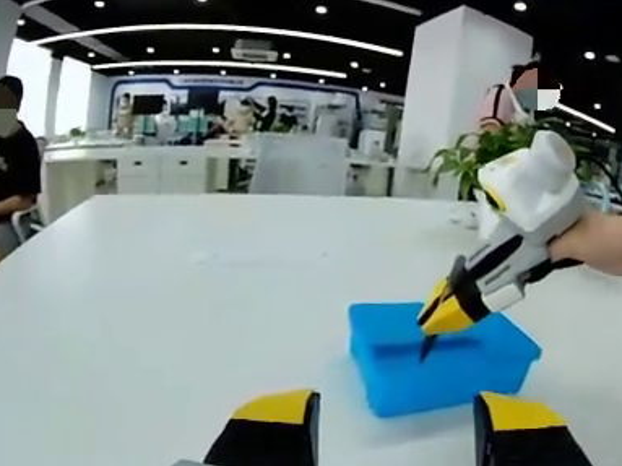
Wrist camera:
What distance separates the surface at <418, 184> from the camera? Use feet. 10.6 ft.
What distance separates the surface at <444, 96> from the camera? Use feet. 9.5 ft.
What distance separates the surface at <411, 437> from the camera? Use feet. 0.8 ft.
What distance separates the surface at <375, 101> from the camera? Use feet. 15.7 ft.
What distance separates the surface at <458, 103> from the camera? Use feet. 9.2 ft.
